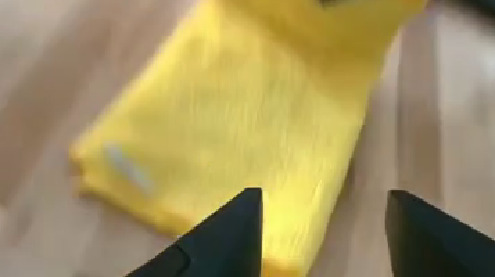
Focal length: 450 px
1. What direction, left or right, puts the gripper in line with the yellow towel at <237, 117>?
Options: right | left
left
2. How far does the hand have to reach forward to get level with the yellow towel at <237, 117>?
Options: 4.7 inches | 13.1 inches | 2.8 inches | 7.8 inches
7.8 inches
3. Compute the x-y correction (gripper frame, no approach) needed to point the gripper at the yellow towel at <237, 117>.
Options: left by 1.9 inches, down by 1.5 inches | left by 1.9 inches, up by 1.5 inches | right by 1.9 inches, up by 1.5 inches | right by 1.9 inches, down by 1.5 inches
left by 1.9 inches, down by 1.5 inches
